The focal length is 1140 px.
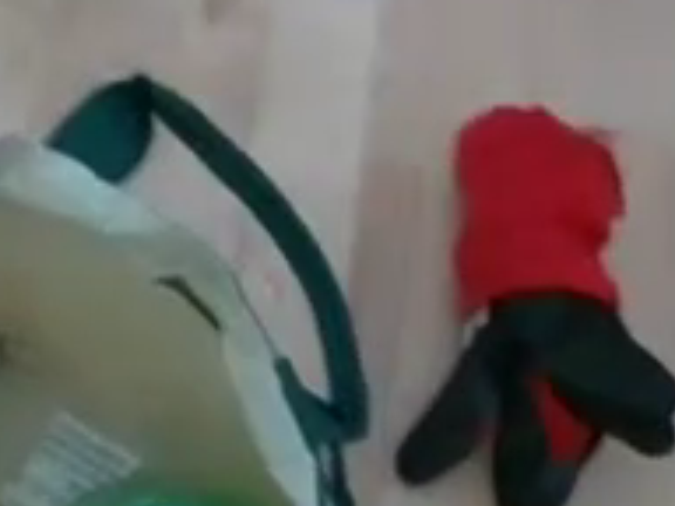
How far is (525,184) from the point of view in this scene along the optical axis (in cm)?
45.1

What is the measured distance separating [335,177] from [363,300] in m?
0.057

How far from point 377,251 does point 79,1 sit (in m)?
0.174

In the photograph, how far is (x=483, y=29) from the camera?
1.796 ft

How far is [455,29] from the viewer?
545 millimetres

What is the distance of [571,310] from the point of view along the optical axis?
435 mm

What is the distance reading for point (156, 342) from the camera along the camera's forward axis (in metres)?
0.355

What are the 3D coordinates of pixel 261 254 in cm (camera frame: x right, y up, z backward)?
(-3.3, -0.1, -47.9)

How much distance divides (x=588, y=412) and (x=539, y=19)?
20.8 centimetres

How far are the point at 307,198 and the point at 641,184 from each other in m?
0.148

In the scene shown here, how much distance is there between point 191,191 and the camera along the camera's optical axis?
48.4cm

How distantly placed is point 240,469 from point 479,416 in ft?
0.453

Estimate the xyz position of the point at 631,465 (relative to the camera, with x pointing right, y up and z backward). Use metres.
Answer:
(0.116, -0.086, -0.471)

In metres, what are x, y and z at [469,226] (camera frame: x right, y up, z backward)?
(0.048, 0.009, -0.454)

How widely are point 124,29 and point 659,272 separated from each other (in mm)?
254

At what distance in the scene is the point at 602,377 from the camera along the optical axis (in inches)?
16.64

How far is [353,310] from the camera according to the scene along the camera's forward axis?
47.7 cm

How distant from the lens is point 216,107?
0.504 m
